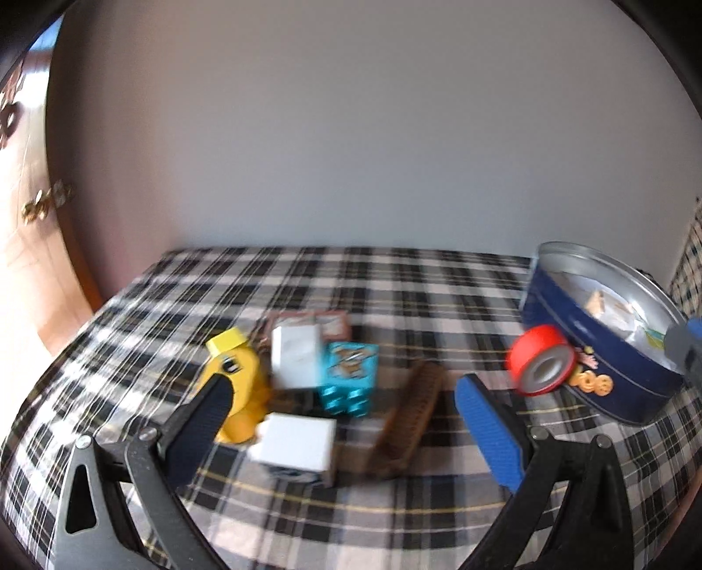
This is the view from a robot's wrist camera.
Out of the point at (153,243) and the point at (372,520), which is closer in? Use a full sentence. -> Of the point at (153,243) and the point at (372,520), the shallower in depth is the point at (372,520).
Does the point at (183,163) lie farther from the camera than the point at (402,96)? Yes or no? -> yes
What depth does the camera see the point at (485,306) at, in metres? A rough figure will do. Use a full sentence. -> From the lens, the point at (485,306) is about 0.28 meters away.
